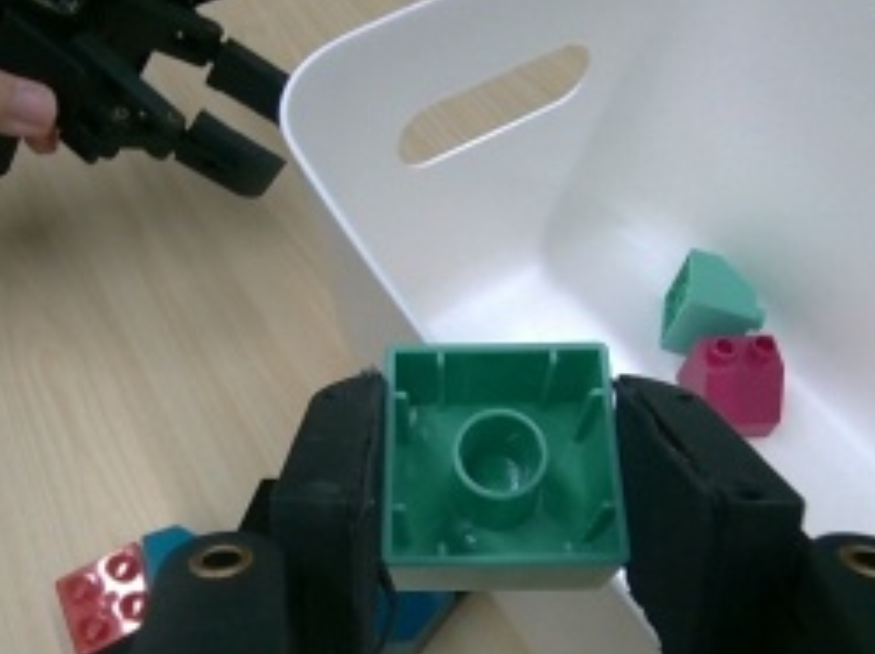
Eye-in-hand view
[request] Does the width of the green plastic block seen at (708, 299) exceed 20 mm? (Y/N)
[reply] Y
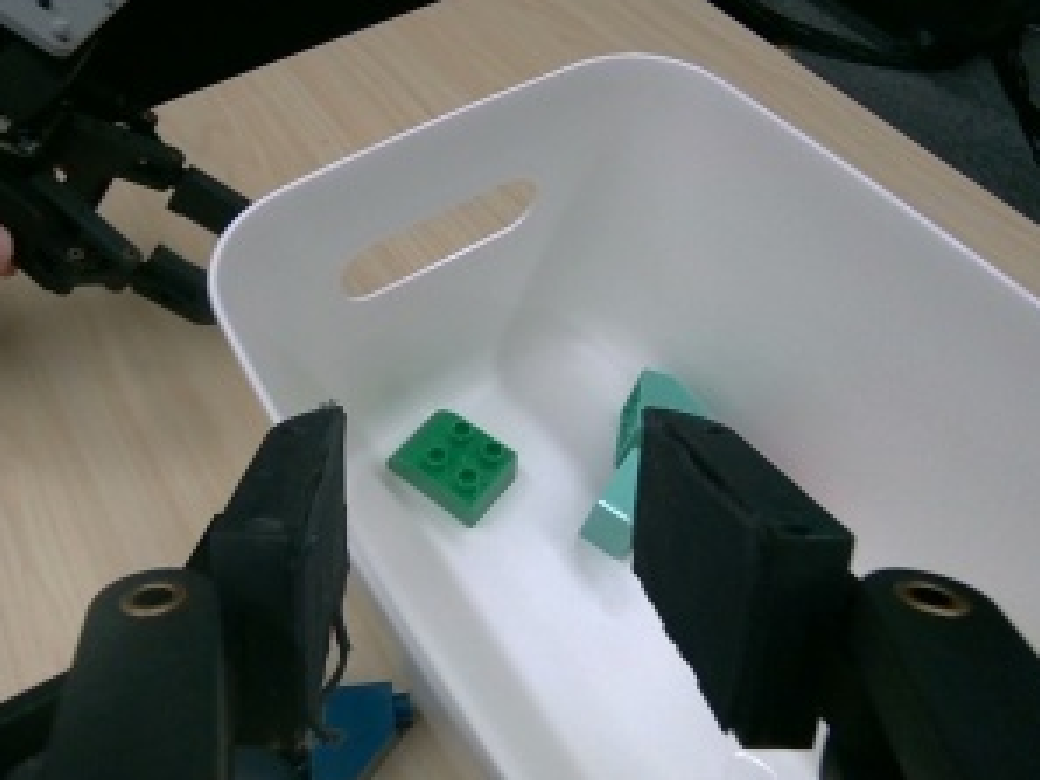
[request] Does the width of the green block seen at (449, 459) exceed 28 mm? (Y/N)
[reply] Y
